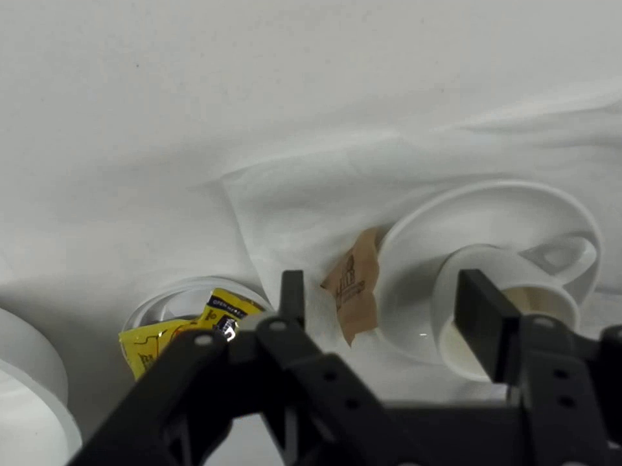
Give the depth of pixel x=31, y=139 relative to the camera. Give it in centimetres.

21.1cm

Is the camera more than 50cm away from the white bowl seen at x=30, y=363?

no

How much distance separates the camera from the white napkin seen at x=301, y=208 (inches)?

9.2in

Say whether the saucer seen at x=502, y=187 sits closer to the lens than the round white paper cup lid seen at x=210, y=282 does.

yes

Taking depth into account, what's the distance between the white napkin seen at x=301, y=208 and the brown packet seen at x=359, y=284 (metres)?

0.047m

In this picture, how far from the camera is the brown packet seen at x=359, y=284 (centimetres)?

22.1cm

